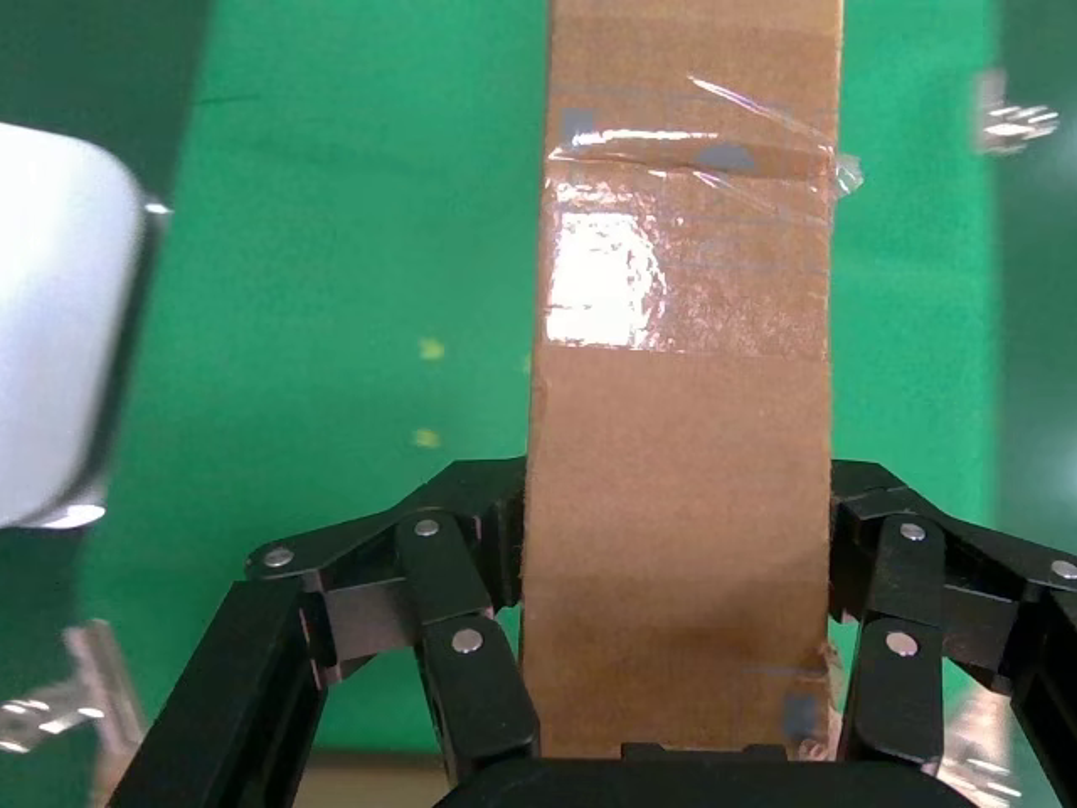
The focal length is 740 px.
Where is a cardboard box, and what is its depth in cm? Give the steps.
Position in the image: (680, 404)
Opposite edges: (534, 374), (829, 380)
Apparent size = √((829 − 534)² + (380 − 374)²) = 295 px
True size ≈ 4.9 cm
Distance from the camera = focal length × true size ÷ apparent size = 740 × 4.9 ÷ 295 = 12.3 cm
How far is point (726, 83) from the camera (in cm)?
12.5
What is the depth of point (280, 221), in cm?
27.1
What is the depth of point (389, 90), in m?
0.280
